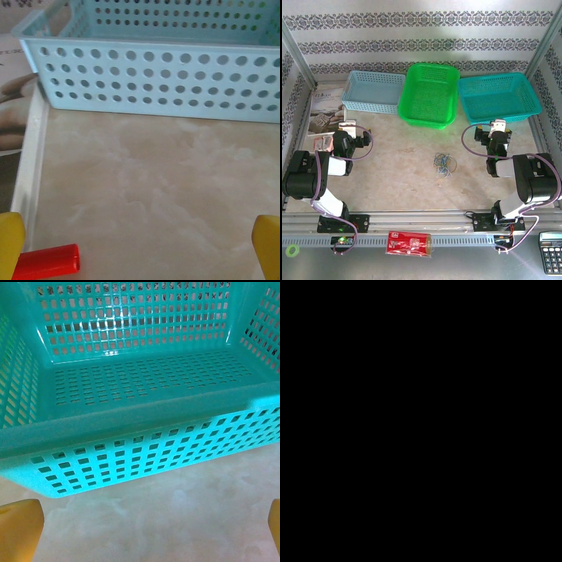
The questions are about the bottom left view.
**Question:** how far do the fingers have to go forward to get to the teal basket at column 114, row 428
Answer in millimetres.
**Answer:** roughly 14 mm

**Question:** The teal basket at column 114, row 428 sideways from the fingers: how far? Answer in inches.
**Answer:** 0.7 in left

